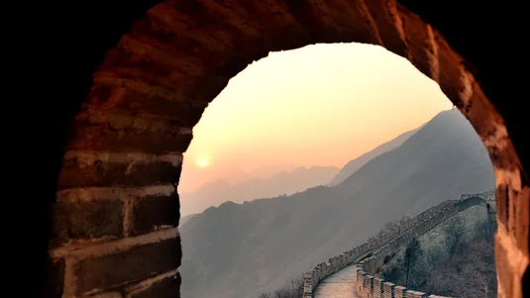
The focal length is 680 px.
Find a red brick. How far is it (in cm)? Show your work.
Pixel: (117, 173)
Edges: (59, 175), (180, 172)
Size in pixels = sqrt((180 - 59)**2 + (175 - 172)**2) = 121 px
True size ~ 34.0 cm
Depth = focal length * true size / size in pixels = 680 * 34.0 / 121 = 191.1 cm
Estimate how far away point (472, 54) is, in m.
1.764
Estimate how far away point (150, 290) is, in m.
1.936
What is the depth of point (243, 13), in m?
1.859
